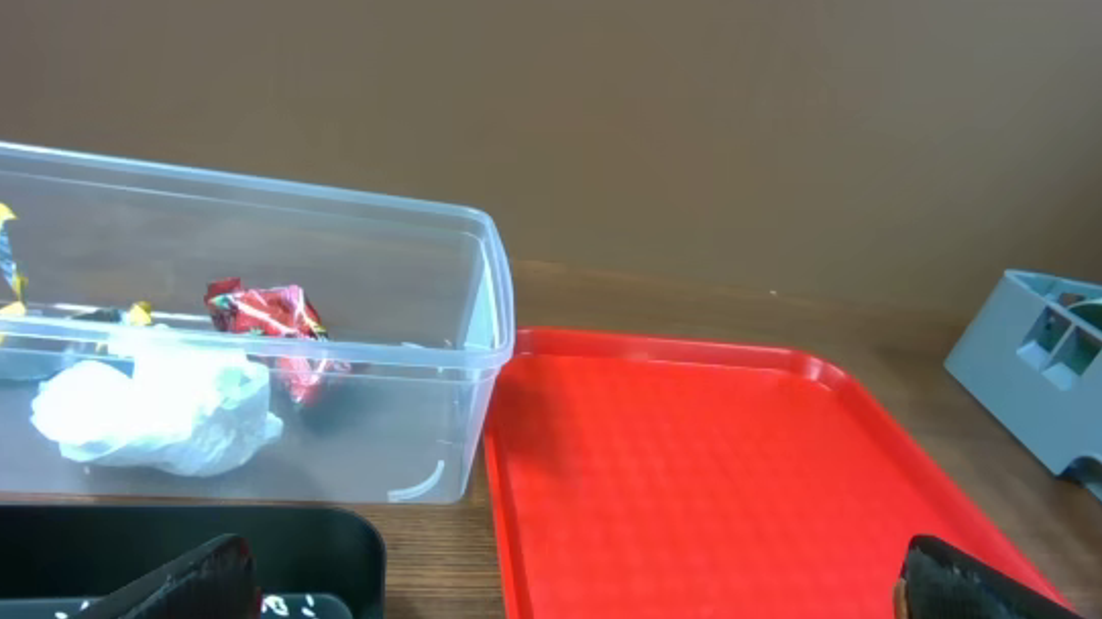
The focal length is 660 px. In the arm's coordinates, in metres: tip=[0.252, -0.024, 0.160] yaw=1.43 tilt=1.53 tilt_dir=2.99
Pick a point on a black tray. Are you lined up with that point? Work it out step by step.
Black tray: pixel (27, 558)
Spot straight below the gripper: below the picture
Gap right in the picture ≈ -0.174 m
Gap up in the picture ≈ 0.101 m
Picture right, in the arm's axes = (cos(yaw), sin(yaw)) = (cos(1.43), sin(1.43)) = (0.140, 0.990)
Picture up, in the arm's axes = (-sin(yaw), cos(yaw)) = (-0.990, 0.140)
Move = gap right × picture right + gap up × picture up = -0.174 × (0.140, 0.990) + 0.101 × (-0.990, 0.140) = (-0.124, -0.158) m
Target = tip + move = (0.252, -0.024) + (-0.124, -0.158) = (0.128, -0.182) m
Distance to move = √((-0.124)² + (-0.158)²) = 0.201 m
Lined up (within 0.02 m)? 0.201 ≥ 0.02, so no
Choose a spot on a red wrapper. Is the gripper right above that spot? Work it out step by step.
Red wrapper: pixel (271, 312)
Spot straight below the gripper: below the picture
Gap right in the picture ≈ -0.159 m
Gap up in the picture ≈ 0.279 m
Picture right, in the arm's axes = (cos(yaw), sin(yaw)) = (cos(1.43), sin(1.43)) = (0.140, 0.990)
Picture up, in the arm's axes = (-sin(yaw), cos(yaw)) = (-0.990, 0.140)
Move = gap right × picture right + gap up × picture up = -0.159 × (0.140, 0.990) + 0.279 × (-0.990, 0.140) = (-0.298, -0.118) m
Target = tip + move = (0.252, -0.024) + (-0.298, -0.118) = (-0.046, -0.142) m
Distance to move = √((-0.298)² + (-0.118)²) = 0.321 m
Lined up (within 0.02 m)? 0.321 ≥ 0.02, so no
